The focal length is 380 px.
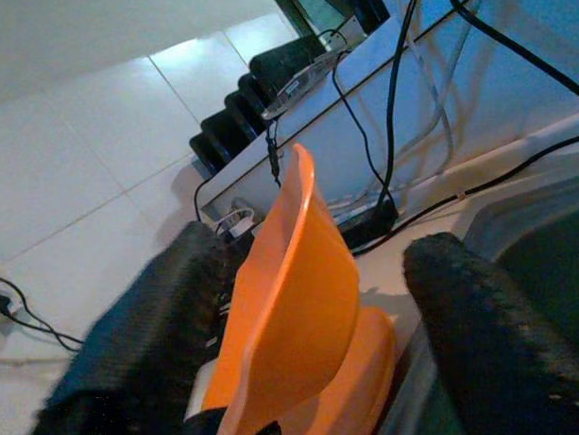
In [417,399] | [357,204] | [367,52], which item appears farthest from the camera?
[357,204]

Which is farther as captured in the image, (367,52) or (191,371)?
(367,52)

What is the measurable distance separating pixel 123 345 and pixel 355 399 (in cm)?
25.0

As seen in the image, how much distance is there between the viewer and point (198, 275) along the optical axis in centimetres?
7.8

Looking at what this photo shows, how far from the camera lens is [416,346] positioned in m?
0.29

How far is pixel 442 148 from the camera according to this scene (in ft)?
1.55

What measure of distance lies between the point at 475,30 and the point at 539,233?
0.21 m

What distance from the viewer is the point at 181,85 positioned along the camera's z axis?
1.00 m

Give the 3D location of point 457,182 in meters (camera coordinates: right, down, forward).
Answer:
(0.212, -0.045, 0.474)

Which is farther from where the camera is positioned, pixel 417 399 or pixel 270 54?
pixel 270 54

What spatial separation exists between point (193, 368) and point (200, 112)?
1.01 m

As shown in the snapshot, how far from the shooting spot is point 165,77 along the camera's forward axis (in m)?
0.98

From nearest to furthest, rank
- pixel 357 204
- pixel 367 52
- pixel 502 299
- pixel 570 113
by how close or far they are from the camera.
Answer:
pixel 502 299 → pixel 570 113 → pixel 367 52 → pixel 357 204

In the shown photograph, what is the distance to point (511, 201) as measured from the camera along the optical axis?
385mm

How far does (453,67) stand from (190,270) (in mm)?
415

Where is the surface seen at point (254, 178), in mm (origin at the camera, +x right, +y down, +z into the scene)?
(-72, -79, 762)

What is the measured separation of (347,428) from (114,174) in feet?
2.63

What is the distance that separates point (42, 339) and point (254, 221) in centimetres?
45.3

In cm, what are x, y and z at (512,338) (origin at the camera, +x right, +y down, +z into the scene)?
(3.7, 2.0, 6.2)

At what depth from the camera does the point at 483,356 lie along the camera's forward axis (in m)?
0.07

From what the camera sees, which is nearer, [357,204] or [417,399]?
[417,399]

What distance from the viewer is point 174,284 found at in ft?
0.23

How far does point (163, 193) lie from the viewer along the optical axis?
2.983 feet
